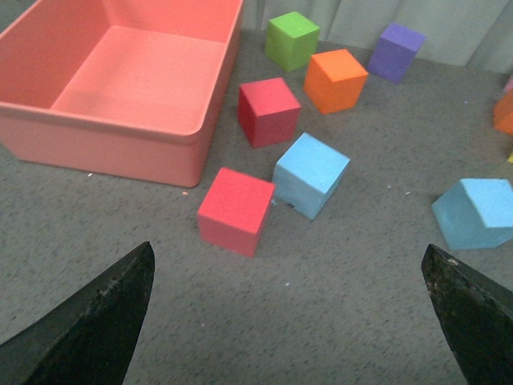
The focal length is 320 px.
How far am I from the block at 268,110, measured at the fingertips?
Approximately 31.1 centimeters.
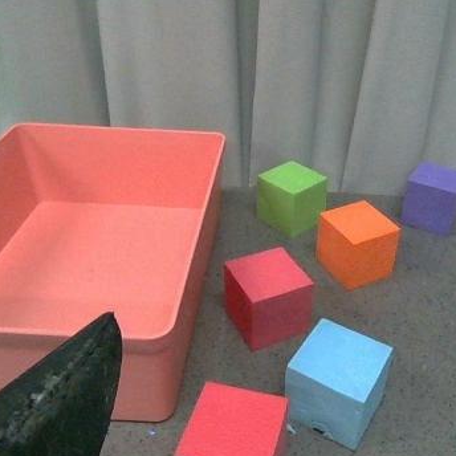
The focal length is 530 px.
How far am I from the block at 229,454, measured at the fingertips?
Approximately 25.1 centimeters.
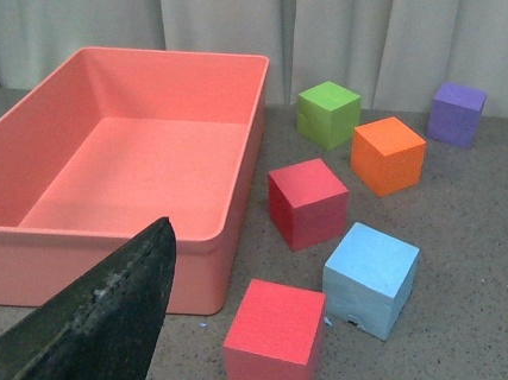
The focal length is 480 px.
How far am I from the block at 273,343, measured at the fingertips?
Approximately 25.1 centimeters.
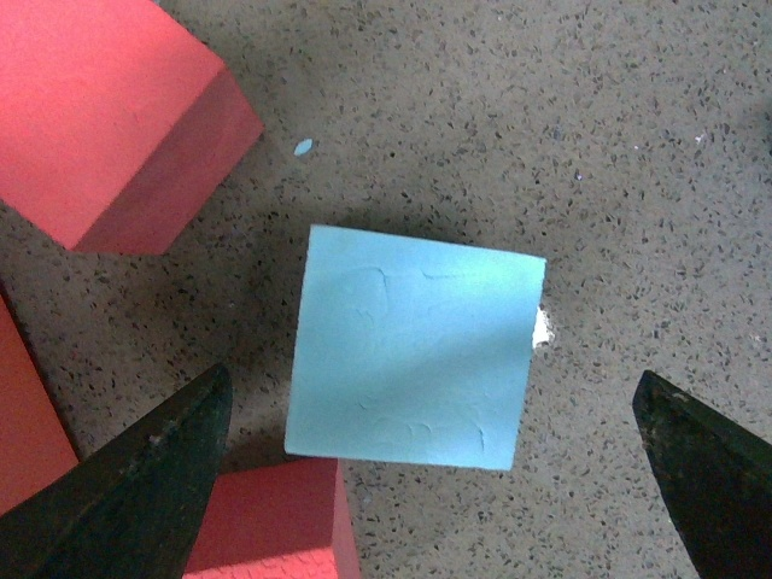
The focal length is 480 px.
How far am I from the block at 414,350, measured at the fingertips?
Approximately 2.0 centimeters.
